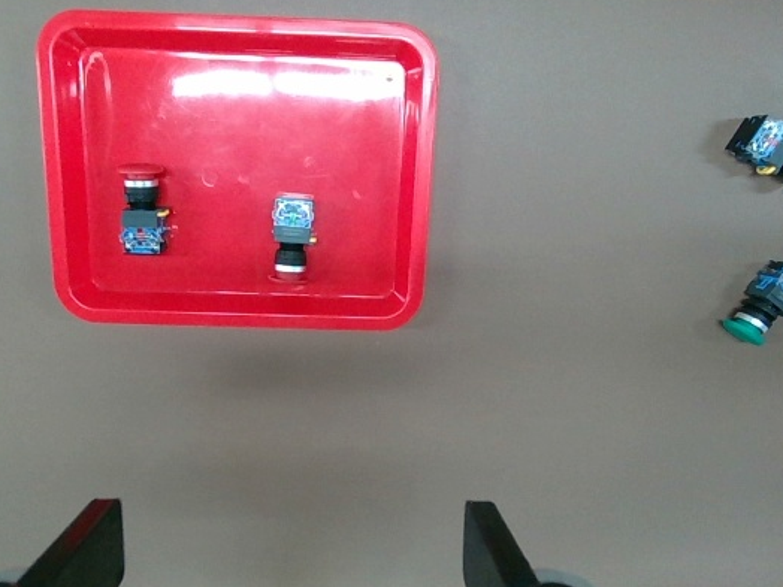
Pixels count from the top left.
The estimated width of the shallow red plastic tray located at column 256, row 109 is 33 cm.
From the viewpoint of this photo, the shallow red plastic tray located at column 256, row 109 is 51 cm away.
